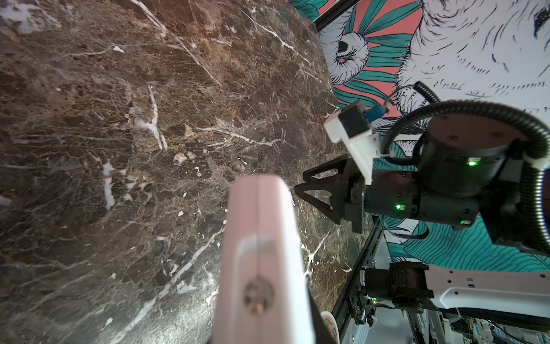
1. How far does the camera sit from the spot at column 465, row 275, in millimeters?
359
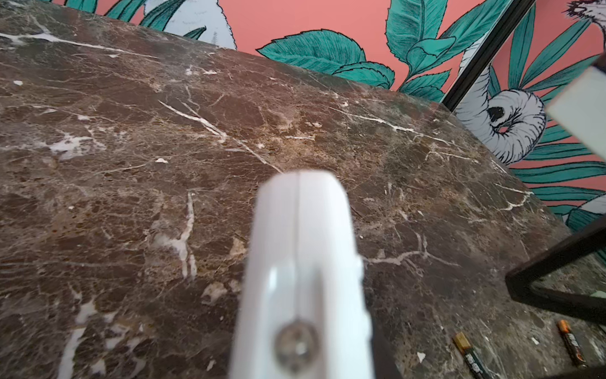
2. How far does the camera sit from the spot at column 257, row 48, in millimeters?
506
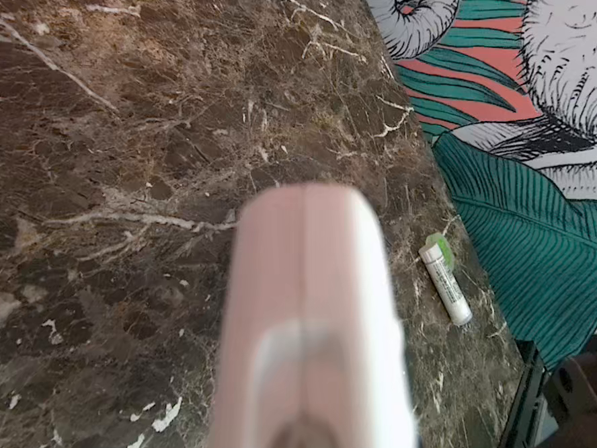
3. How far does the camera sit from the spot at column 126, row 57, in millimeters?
328
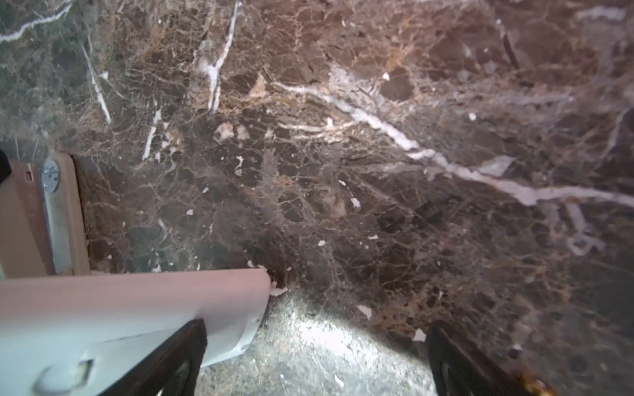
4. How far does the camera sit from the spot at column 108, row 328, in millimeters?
72
